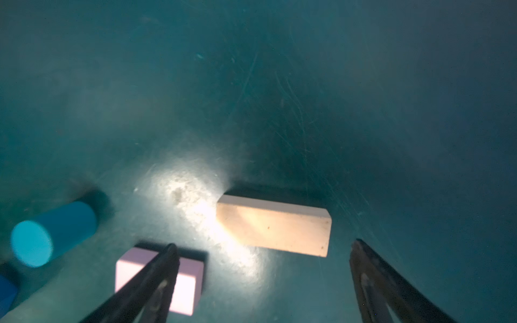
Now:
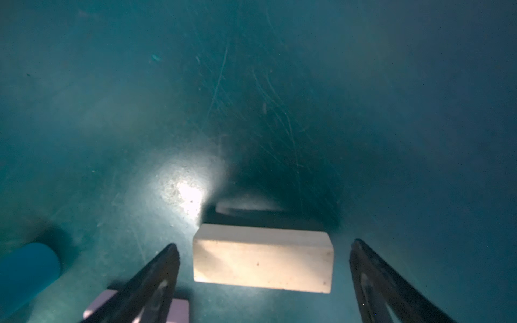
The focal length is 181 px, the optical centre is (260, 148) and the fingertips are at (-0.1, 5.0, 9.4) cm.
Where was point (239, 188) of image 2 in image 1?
[256, 166]
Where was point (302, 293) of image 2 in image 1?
[303, 255]
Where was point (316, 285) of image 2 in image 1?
[315, 249]
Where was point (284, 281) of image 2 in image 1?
[289, 243]
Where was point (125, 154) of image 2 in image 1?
[165, 131]
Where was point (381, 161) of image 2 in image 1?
[374, 153]
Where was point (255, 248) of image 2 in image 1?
[267, 213]
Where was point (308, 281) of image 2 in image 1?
[309, 245]
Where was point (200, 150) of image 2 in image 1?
[227, 132]
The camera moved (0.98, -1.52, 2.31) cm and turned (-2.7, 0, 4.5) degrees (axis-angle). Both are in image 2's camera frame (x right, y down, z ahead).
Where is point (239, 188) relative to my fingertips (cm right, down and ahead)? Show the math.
Match in image 1: (256, 166)
Lens distortion: small
Corrected for the turn = (256, 166) rotated by (2.7, 0, -4.5) degrees = (257, 158)
Shift in y = 158 - 188 = -30 px
Pixels from centre = 158 - 148 = 10 px
Depth = (focal length * move down - pixels from centre * move ahead) / shift = (181 * (-1.52) - 10 * 2.31) / (-30) = (-275.12 - 23.1) / (-30) = -298.22 / (-30) = 9.9 cm
Right of the camera = (x - centre x) * depth / focal length = (239 - 260) * 9.9 / 181 = -1.1 cm
Down from the camera = (y - centre y) * depth / focal length = (188 - 148) * 9.9 / 181 = 2.2 cm
Offset = (right, down, depth) - fingertips = (-1.1, 2.2, 9.9) - (-0.1, 5.0, 9.4) = (-1.0, -2.8, 0.5) cm
Between the fingers? no
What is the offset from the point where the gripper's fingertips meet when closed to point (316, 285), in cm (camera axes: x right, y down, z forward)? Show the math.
Match in image 1: (315, 249)
Lens distortion: small
Corrected for the turn = (315, 249) rotated by (2.7, 0, -4.5) degrees = (321, 234)
Shift in y = 234 - 285 = -51 px
Pixels from centre = 234 - 148 = 86 px
Depth = (focal length * move down - pixels from centre * move ahead) / shift = (181 * (-1.52) - 86 * 2.31) / (-51) = (-275.12 - 198.66) / (-51) = -473.78 / (-51) = 9.3 cm
Right of the camera ~ 2.9 cm
Down from the camera ~ 6.6 cm
Offset = (right, down, depth) - fingertips = (2.9, 6.6, 9.3) - (-0.1, 5.0, 9.4) = (3.0, 1.6, -0.1) cm
Between the fingers? maybe
